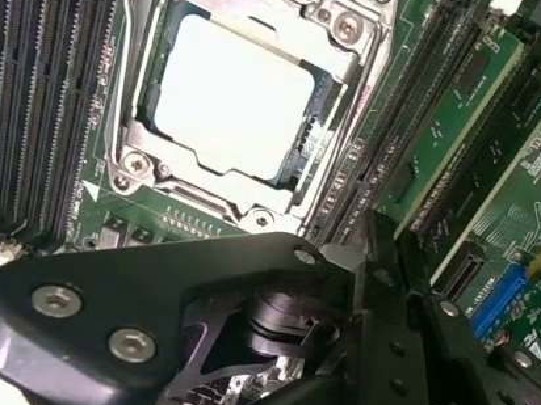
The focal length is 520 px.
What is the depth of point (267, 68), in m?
0.16
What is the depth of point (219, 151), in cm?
17.1
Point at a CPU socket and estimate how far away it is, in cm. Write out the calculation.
Location: (251, 70)
Edge pixels: (117, 78), (363, 108)
Apparent size = √((363 − 117)² + (108 − 78)²) = 248 px
Physical size ≈ 7.8 cm
Depth = focal length × physical size ÷ apparent size = 520 × 7.8 ÷ 248 = 16.4 cm
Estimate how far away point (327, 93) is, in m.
0.16
